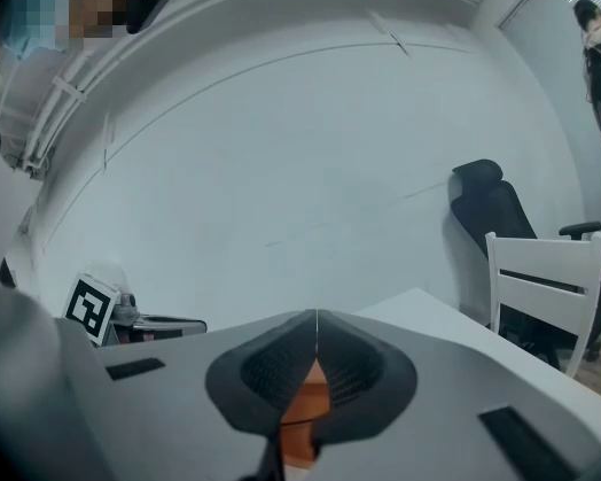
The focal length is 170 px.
Give me the range from the camera to pixel (192, 240). approximately 865 mm
Camera-to-pixel (447, 218) range? approximately 707 mm
Guess how far pixel (305, 160) is from the lens. approximately 776 mm
Estimate depth: pixel (188, 257). approximately 873 mm
Distance of pixel (289, 274) from the lens? approximately 811 mm
